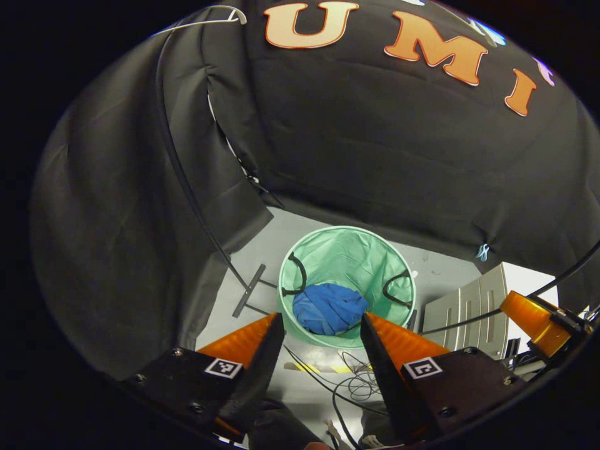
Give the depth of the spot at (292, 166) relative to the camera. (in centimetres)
Maybe 90.5 centimetres.

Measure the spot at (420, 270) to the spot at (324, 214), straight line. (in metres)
Approximately 0.665 metres.

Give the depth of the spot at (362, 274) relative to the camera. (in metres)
It's 0.688 metres away.

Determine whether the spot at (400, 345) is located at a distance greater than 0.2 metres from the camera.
No.

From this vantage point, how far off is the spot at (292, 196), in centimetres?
About 107.5 centimetres.

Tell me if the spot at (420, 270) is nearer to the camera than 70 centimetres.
No.

